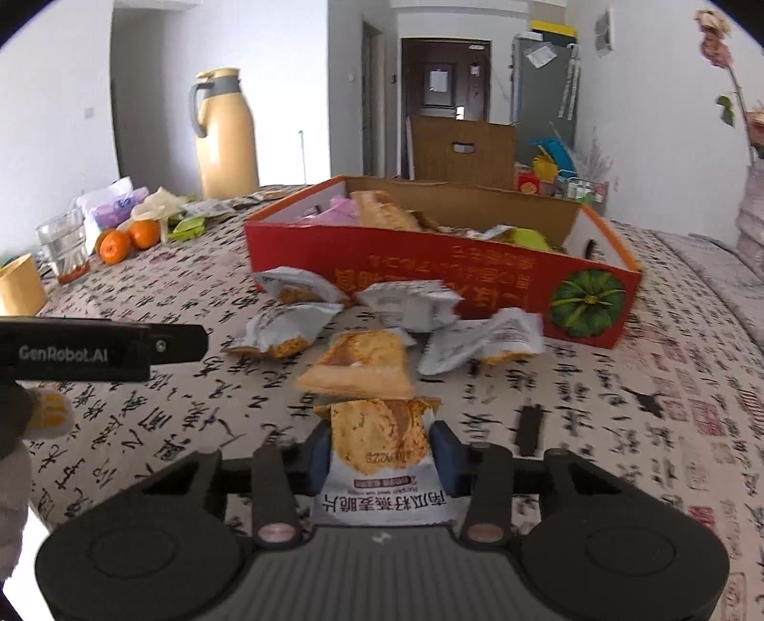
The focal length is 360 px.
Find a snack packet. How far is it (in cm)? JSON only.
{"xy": [280, 330], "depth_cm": 22.0}
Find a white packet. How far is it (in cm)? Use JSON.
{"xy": [409, 305], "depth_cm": 21.6}
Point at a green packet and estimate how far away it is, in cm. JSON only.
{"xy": [192, 227], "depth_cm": 46.6}
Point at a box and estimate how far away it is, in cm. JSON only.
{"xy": [585, 298], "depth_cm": 22.7}
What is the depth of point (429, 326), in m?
0.22
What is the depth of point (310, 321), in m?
0.23
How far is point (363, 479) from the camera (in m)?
0.12
